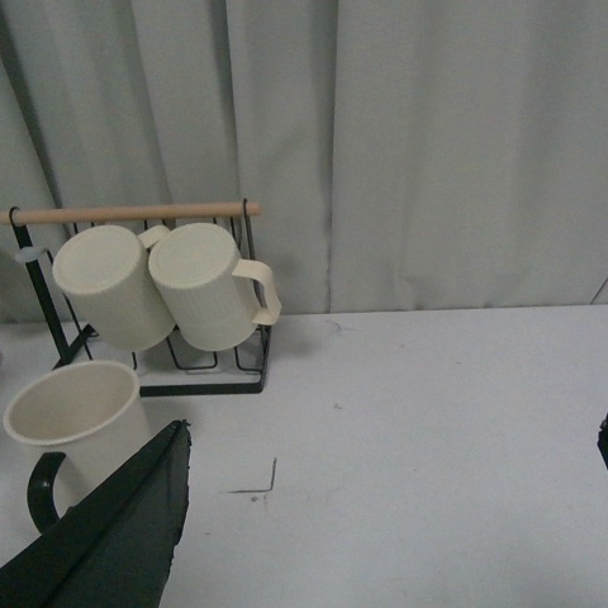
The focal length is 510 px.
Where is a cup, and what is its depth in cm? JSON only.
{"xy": [202, 278], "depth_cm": 40.8}
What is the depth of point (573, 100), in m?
0.480
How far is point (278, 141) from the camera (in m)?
0.495
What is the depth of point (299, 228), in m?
0.557
